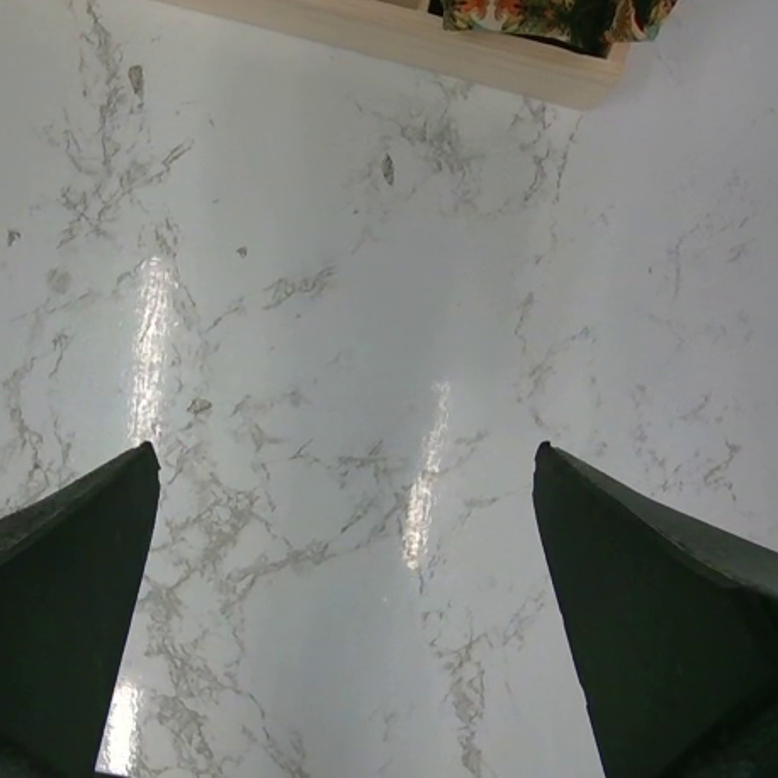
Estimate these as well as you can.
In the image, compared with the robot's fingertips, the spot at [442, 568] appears lower.
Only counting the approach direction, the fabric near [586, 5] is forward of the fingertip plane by 17.8 centimeters.
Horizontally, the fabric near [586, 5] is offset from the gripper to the right.
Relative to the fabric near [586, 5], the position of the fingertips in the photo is lower.
